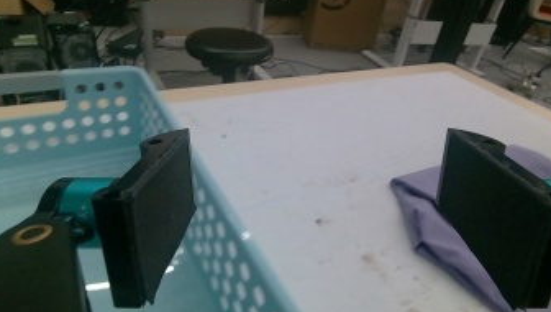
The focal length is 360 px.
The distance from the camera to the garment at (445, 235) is 0.295 m.
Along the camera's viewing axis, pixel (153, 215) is 0.079 m out.
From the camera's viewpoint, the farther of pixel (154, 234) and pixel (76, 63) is pixel (76, 63).
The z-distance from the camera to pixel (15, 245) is 0.063 m.
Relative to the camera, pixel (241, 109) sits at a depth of 0.462 m.
